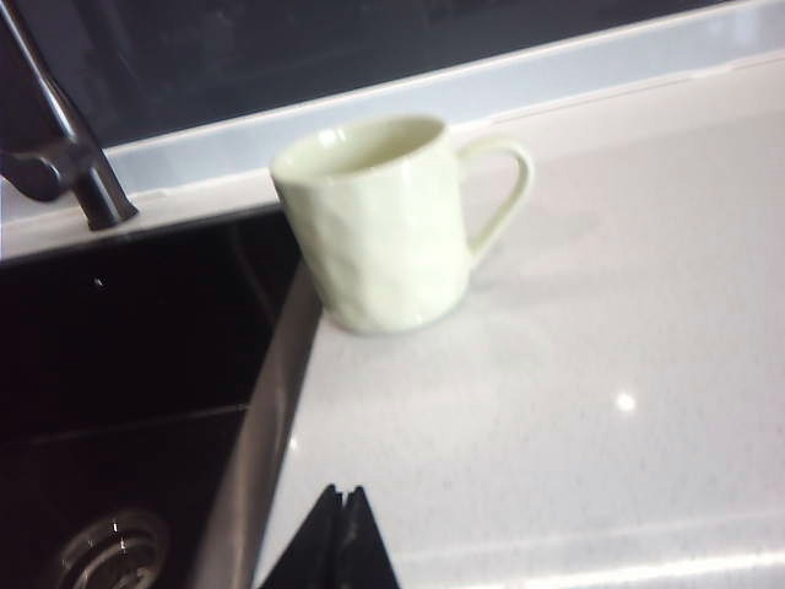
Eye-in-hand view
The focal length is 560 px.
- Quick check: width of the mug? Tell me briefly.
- Around 12.3 centimetres, I'd say.
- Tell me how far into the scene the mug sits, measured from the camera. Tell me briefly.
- Depth: 24.4 centimetres.
